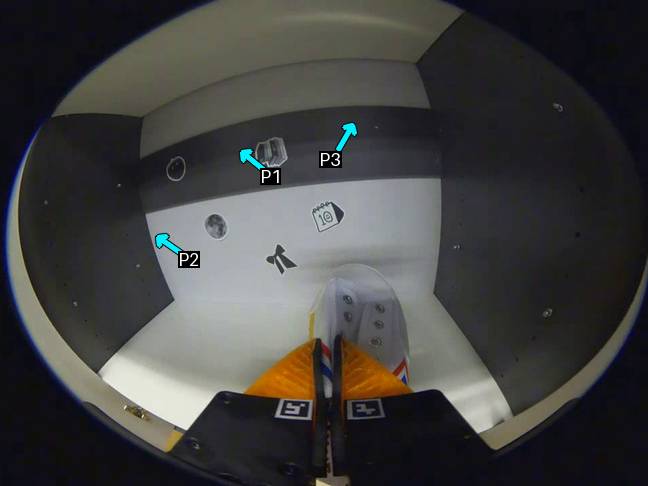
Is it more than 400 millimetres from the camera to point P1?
No
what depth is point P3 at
230 millimetres
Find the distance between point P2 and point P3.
358 millimetres
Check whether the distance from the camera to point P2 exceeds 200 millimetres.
Yes
